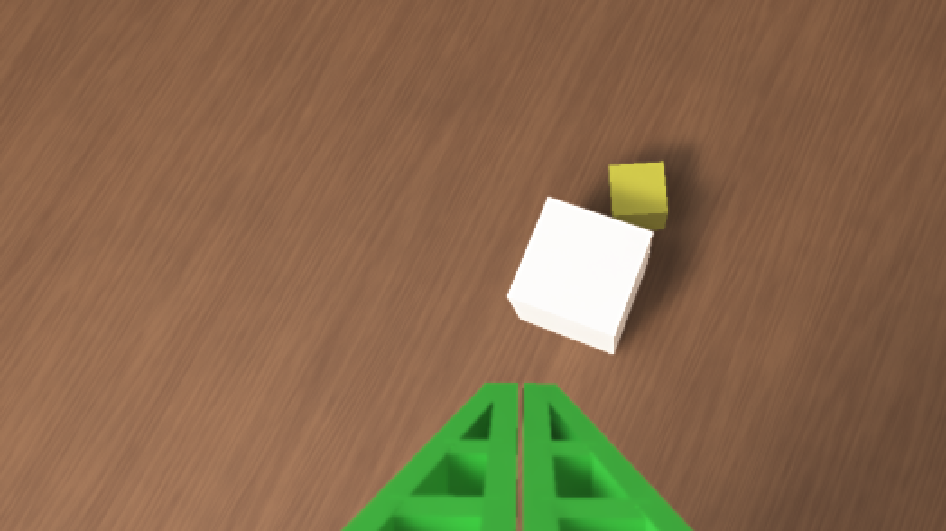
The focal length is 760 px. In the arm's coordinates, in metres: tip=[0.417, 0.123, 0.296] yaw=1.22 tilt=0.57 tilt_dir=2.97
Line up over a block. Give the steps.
Block: pixel (639, 194)
Spot straight below the gripper: (587, 459)
Offset right in the picture ≈ 0.031 m
Offset up in the picture ≈ 0.135 m
Picture right, in the arm's axes = (cos(yaw), sin(yaw)) = (cos(1.22), sin(1.22)) = (0.344, 0.939)
Picture up, in the arm's axes = (-sin(yaw), cos(yaw)) = (-0.939, 0.344)
Move = offset right · picture right + offset up · picture up = 0.031 · (0.344, 0.939) + 0.135 · (-0.939, 0.344) = (-0.116, 0.076) m
Goal = tip + move = (0.417, 0.123) + (-0.116, 0.076) = (0.301, 0.199) m
Length of the move = √((-0.116)² + 0.076²) = 0.139 m
Lined up already (within 0.02 m)? 0.139 ≥ 0.02, so no
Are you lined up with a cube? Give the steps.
Cube: pixel (580, 275)
Spot straight below the gripper: (587, 459)
Offset right in the picture ≈ 0.000 m
Offset up in the picture ≈ 0.084 m
Picture right, in the arm's axes = (cos(yaw), sin(yaw)) = (cos(1.22), sin(1.22)) = (0.344, 0.939)
Picture up, in the arm's axes = (-sin(yaw), cos(yaw)) = (-0.939, 0.344)
Move = offset right · picture right + offset up · picture up = 0.000 · (0.344, 0.939) + 0.084 · (-0.939, 0.344) = (-0.079, 0.029) m
Goal = tip + move = (0.417, 0.123) + (-0.079, 0.029) = (0.338, 0.152) m
Length of the move = √((-0.079)² + 0.029²) = 0.084 m
Lined up (within 0.02 m)? 0.084 ≥ 0.02, so no
